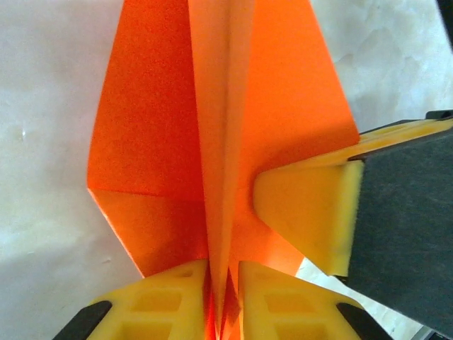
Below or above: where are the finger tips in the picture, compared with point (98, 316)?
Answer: above
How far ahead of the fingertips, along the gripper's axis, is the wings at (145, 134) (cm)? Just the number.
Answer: 1.3
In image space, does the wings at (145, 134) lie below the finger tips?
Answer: no
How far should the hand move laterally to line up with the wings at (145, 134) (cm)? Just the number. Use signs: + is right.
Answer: -2.5
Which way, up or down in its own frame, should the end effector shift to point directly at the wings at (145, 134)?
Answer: up
